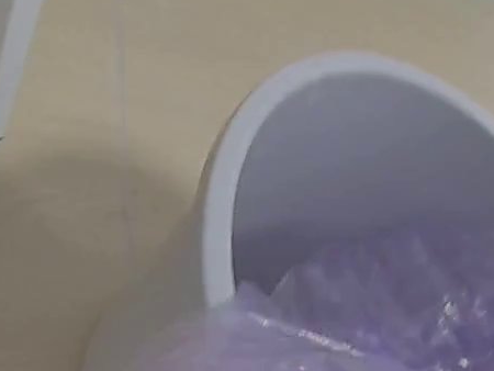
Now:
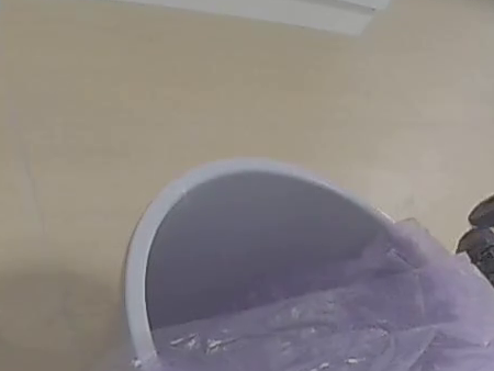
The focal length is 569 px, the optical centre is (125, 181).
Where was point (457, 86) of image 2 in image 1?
out of view
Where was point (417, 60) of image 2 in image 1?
out of view
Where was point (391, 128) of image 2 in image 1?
out of view
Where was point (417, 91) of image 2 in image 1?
out of view
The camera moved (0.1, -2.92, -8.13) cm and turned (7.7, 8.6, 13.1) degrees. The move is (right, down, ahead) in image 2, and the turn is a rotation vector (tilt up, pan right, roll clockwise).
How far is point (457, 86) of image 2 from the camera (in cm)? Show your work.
Same point in image 1: out of view, so can't triangulate
Depth: about 120.0 cm
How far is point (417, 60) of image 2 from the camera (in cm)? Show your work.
Same point in image 1: out of view, so can't triangulate
Depth: about 121.0 cm
